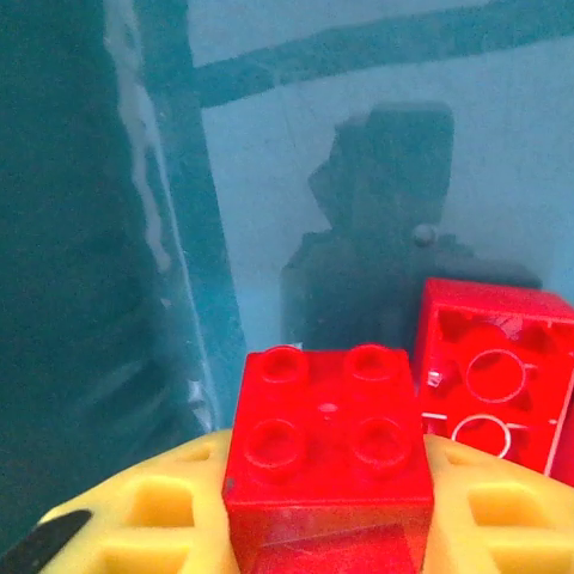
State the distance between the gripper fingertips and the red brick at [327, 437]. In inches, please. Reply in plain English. The red brick at [327, 437] is located 0.8 inches from the end effector's fingertips.
